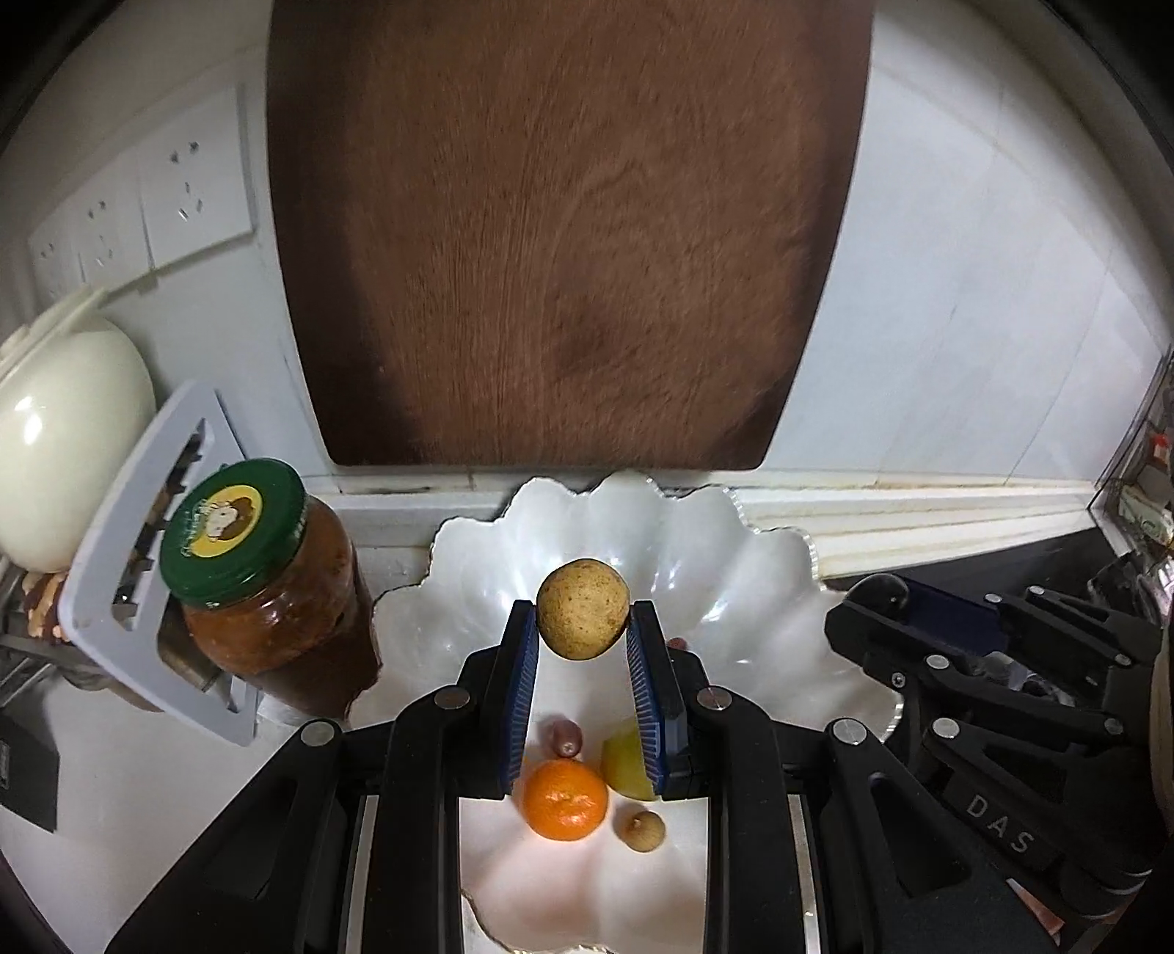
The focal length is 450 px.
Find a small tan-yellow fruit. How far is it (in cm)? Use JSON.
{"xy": [585, 597], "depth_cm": 11.0}
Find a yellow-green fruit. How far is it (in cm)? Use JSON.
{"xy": [621, 766], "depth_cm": 18.7}
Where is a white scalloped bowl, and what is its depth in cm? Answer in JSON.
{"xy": [748, 601], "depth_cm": 28.3}
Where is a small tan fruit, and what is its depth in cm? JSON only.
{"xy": [642, 833], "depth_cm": 17.8}
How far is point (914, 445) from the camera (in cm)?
31.2
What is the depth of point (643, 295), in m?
0.191
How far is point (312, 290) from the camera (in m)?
0.170
